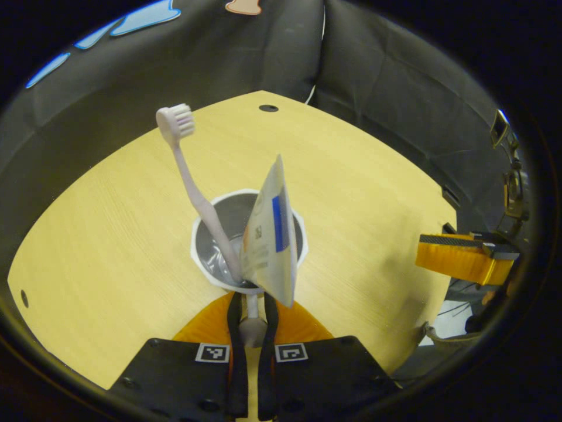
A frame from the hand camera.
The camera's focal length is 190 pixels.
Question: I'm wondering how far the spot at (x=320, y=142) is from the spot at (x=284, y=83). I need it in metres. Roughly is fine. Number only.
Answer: 0.50

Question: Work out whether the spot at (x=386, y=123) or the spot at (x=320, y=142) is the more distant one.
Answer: spot at (x=386, y=123)

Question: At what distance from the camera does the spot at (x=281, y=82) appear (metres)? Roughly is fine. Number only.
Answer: 0.64

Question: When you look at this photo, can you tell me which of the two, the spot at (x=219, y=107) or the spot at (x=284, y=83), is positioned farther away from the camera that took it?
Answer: spot at (x=284, y=83)

